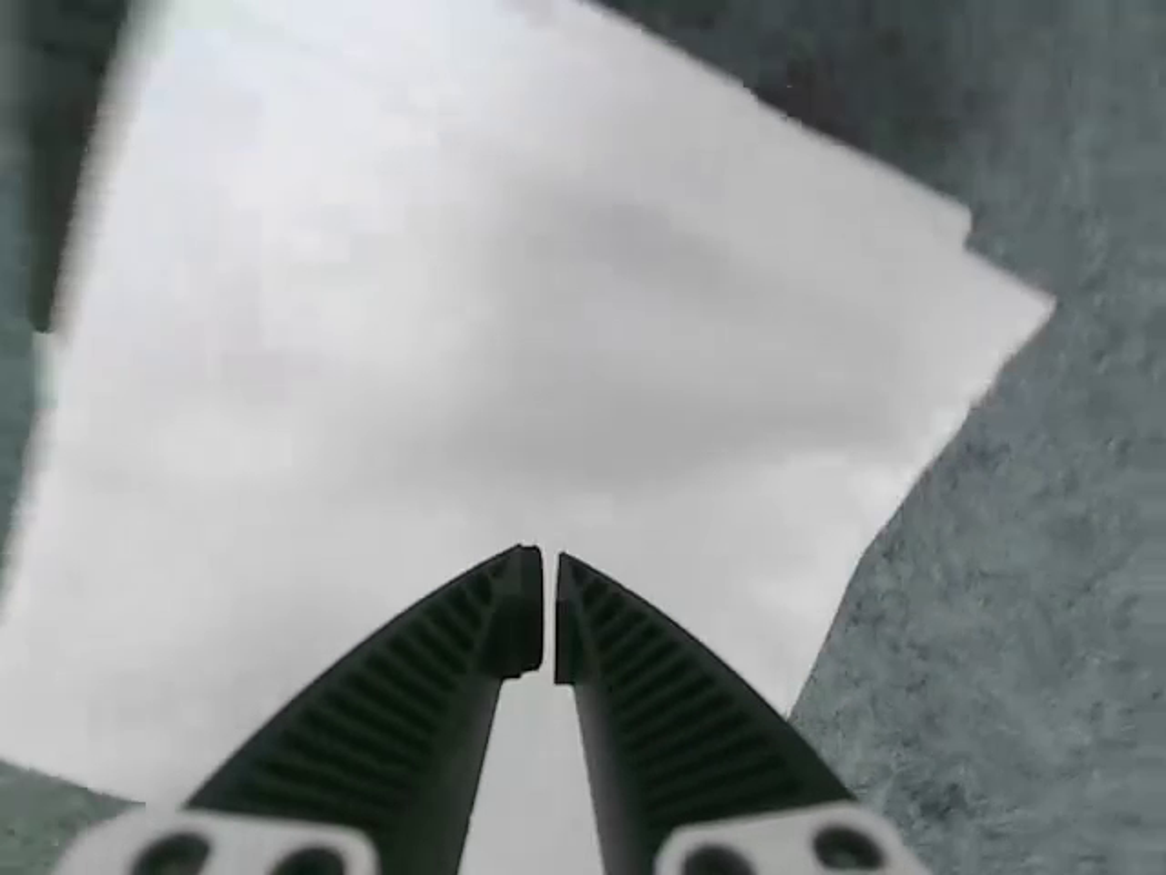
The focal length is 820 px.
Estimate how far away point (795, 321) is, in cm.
19.0
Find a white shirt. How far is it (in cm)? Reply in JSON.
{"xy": [494, 349], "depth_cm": 18.6}
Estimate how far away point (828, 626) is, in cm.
21.2
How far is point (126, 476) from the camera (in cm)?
18.7
